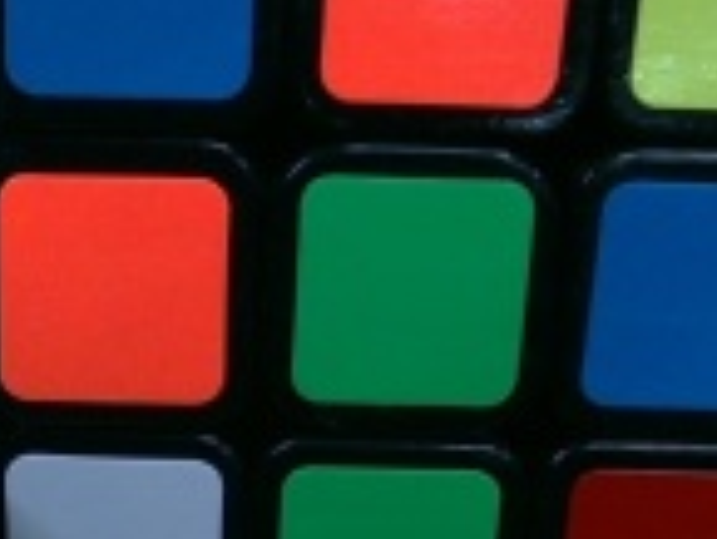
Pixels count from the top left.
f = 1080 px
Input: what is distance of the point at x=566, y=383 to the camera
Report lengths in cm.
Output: 8.2
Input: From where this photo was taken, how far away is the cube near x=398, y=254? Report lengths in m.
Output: 0.079
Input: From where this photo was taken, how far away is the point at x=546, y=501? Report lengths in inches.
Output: 3.3
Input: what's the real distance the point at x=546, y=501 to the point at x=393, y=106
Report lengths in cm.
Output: 3.2
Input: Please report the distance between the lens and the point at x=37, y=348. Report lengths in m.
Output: 0.078
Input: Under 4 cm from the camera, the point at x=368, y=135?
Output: no
